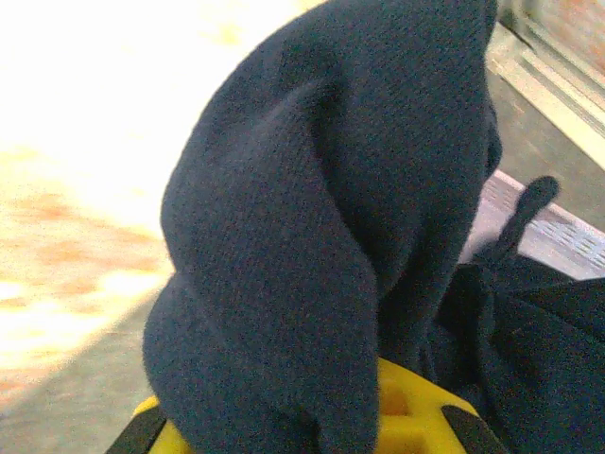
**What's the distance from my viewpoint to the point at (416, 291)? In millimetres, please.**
88 millimeters

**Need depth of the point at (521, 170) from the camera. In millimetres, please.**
386 millimeters

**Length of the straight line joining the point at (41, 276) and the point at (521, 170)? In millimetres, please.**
613 millimeters

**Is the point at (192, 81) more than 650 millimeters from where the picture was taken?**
nope

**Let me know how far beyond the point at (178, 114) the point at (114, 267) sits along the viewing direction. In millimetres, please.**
163 millimeters

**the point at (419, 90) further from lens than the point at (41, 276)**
nope

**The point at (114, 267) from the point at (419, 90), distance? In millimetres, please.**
578 millimeters

